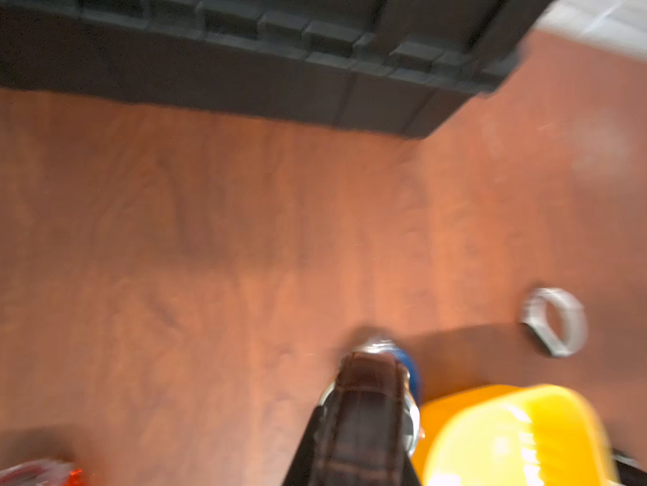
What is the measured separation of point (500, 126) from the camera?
0.334 m

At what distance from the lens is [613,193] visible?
35.1cm

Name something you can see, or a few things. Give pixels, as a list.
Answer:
- watch (370, 386)

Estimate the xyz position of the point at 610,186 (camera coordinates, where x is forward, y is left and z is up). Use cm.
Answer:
(35.2, -39.1, 7.2)

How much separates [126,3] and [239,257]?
0.159 m

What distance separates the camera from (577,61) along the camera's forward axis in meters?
0.391

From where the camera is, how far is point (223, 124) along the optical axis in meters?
0.268

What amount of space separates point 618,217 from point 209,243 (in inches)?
19.50

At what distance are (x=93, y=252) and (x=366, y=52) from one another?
0.237 meters

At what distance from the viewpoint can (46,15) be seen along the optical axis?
16.8 cm

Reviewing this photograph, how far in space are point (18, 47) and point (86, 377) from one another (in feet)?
0.656

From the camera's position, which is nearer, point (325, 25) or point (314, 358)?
point (325, 25)

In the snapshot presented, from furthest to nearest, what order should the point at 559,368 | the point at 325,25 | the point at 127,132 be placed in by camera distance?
the point at 559,368, the point at 127,132, the point at 325,25

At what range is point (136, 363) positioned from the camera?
0.223 metres

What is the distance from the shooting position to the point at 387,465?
0.205 feet

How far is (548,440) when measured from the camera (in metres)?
0.247

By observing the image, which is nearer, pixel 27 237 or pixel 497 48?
pixel 497 48

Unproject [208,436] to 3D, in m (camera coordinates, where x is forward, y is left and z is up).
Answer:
(0.221, 0.084, -0.135)
